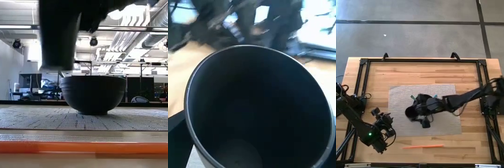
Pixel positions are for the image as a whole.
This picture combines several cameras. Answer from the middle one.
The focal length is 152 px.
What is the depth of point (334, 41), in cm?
52.0
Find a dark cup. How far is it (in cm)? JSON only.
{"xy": [260, 107], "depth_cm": 12.9}
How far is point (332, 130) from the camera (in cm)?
7.1
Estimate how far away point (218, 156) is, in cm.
14.4
